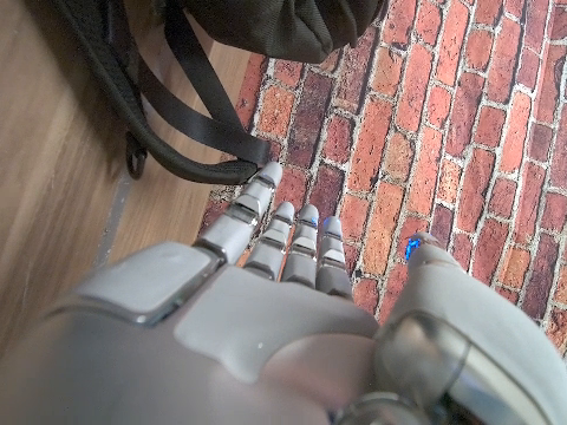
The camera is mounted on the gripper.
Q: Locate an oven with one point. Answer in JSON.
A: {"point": null}
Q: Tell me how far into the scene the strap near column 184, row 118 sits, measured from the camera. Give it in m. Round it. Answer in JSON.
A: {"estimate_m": 0.26}
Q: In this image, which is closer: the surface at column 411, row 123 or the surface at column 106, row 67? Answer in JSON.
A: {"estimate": "surface at column 106, row 67"}
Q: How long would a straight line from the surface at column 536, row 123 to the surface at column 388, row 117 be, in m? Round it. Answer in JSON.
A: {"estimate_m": 0.38}
